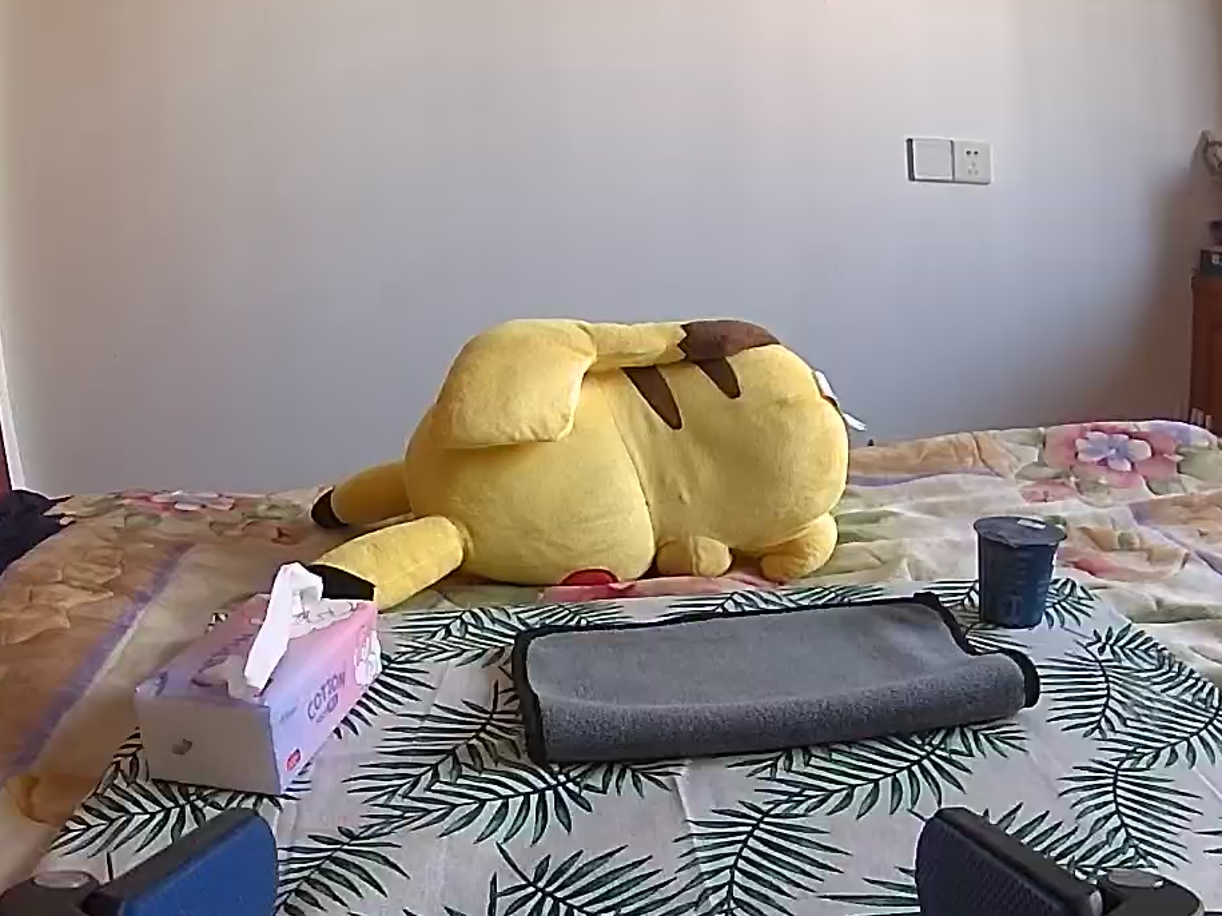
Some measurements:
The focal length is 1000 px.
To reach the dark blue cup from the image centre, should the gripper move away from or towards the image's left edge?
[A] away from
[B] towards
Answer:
A
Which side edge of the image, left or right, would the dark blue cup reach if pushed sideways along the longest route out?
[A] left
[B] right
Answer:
A
